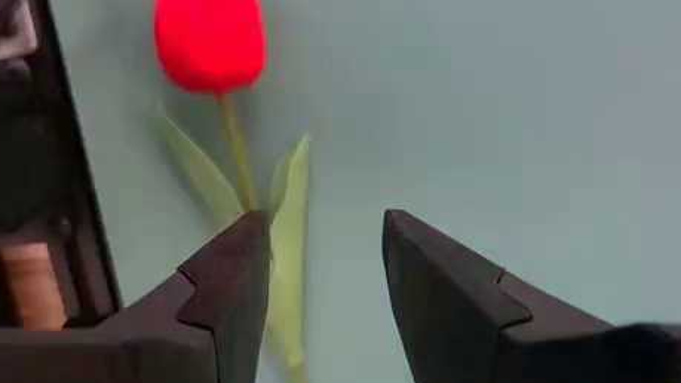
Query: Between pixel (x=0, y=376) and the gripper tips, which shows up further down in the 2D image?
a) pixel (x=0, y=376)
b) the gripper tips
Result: a
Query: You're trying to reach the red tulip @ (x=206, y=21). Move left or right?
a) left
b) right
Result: a
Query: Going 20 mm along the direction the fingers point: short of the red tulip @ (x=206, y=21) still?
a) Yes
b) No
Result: a
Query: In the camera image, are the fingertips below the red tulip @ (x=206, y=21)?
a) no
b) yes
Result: b
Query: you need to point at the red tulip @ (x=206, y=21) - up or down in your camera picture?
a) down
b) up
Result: b
